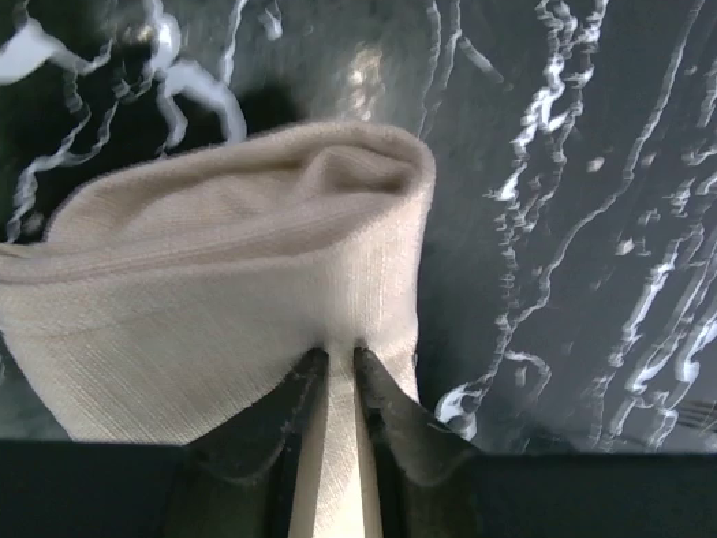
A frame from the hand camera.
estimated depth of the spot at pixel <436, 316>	174 mm.
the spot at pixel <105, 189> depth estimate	105 mm.
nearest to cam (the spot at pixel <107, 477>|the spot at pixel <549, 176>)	The spot at pixel <107, 477>.
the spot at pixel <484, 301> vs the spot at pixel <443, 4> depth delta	57 mm.
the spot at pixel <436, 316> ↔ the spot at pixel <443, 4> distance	91 mm.
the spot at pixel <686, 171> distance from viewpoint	204 mm.
